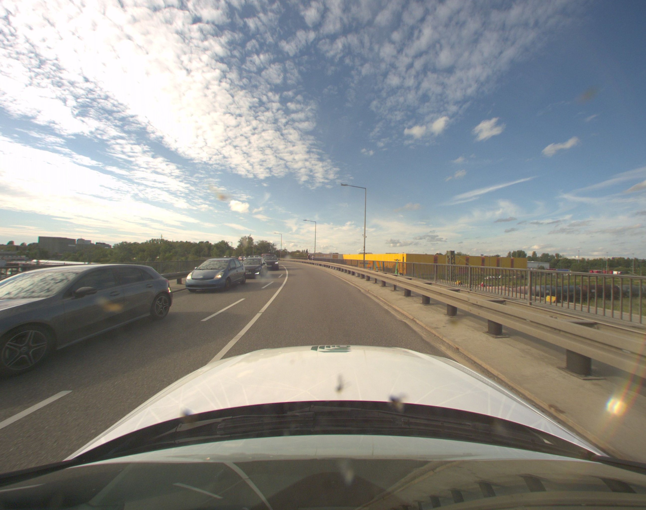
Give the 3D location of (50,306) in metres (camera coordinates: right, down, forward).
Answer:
(-4.20, 0.79, 3.66)

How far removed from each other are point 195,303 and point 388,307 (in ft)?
20.2

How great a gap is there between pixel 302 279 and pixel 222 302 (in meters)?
7.76

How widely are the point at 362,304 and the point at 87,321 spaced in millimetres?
6120

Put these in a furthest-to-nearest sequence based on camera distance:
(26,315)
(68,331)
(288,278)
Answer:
1. (288,278)
2. (68,331)
3. (26,315)

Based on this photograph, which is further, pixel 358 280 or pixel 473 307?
pixel 358 280

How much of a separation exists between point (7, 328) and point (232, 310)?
4.08 metres

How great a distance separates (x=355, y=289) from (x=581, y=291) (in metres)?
6.91

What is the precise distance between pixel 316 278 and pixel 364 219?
11.3m

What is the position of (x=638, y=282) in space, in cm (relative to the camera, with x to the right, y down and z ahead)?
(563, 52, 437)

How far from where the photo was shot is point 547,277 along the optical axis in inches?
239

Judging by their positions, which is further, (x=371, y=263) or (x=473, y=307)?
(x=371, y=263)

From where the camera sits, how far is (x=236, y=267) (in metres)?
11.9

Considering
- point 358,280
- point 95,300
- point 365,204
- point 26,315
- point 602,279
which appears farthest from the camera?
point 365,204

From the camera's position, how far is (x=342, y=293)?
952 cm

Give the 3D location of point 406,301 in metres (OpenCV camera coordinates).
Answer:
(2.37, 1.41, 7.26)

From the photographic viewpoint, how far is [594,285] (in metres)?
4.99

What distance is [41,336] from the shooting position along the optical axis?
349 cm

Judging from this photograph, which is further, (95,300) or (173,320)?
(173,320)

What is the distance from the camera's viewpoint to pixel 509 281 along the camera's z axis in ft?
23.7

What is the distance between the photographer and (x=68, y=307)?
151 inches

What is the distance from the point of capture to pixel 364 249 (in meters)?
25.1

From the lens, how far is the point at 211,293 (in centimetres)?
1027
